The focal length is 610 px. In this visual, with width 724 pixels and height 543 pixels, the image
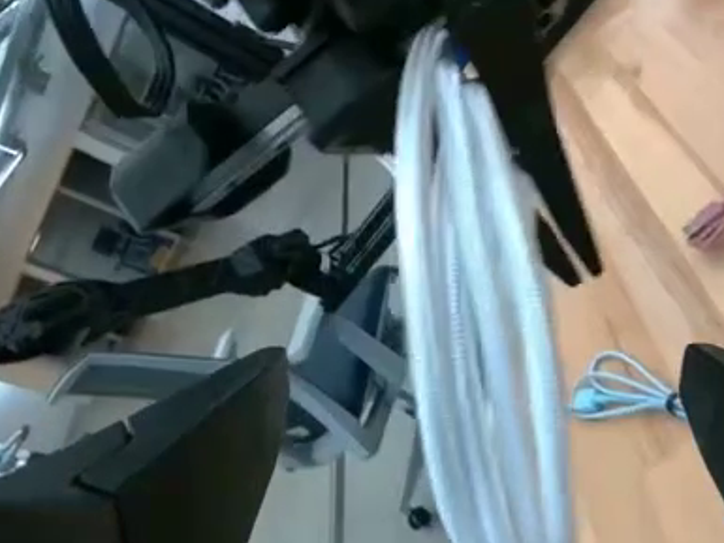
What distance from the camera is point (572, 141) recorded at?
0.556 metres

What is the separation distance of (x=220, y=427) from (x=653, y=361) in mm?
364

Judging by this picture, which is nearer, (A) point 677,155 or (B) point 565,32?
(A) point 677,155

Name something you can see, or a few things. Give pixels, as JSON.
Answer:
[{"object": "white coil", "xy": [469, 374]}]

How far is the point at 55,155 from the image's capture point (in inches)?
199.30

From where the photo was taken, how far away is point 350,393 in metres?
1.462

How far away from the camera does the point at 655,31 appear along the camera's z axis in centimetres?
51.0

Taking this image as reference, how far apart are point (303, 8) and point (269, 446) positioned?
108 mm

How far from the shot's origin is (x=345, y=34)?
0.152 meters

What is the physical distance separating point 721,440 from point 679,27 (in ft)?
1.654

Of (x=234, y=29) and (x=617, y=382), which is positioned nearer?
(x=617, y=382)

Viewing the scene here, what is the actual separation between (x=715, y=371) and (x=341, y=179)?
3692 millimetres

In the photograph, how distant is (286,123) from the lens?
0.592ft

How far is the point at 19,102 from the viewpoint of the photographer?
489.8 cm

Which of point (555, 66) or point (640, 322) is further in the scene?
point (555, 66)

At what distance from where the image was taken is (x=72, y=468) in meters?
0.066

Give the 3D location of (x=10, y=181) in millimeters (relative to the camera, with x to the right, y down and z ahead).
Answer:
(-2716, -706, 4984)

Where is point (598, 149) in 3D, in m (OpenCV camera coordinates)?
(0.209, -0.108, 0.514)
